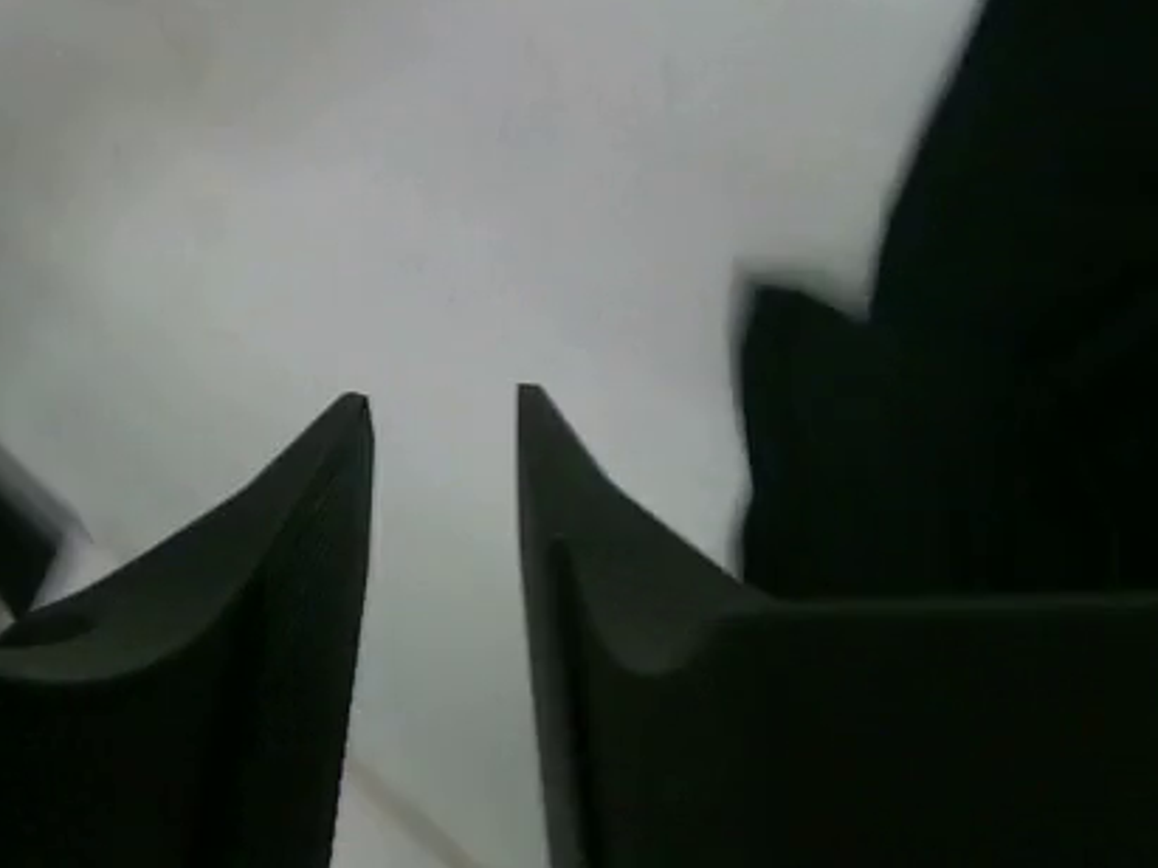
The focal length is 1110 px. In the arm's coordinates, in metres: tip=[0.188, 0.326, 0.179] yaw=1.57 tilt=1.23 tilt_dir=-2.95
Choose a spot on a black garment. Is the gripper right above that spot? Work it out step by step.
Black garment: at (1150, 207)
Spot straight below the gripper: (761, 505)
Gap right in the picture ≈ 0.095 m
Gap up in the picture ≈ 0.059 m
Picture right, in the arm's axes = (cos(yaw), sin(yaw)) = (cos(1.57), sin(1.57)) = (0.001, 1.000)
Picture up, in the arm's axes = (-sin(yaw), cos(yaw)) = (-1.000, 0.001)
Move = gap right · picture right + gap up · picture up = 0.095 · (0.001, 1.000) + 0.059 · (-1.000, 0.001) = (-0.059, 0.095) m
New position = tip + move = (0.188, 0.326) + (-0.059, 0.095) = (0.129, 0.421) m
Distance to move = √((-0.059)² + 0.095²) = 0.112 m
Lined up (within 0.02 m)? 0.112 ≥ 0.02, so no
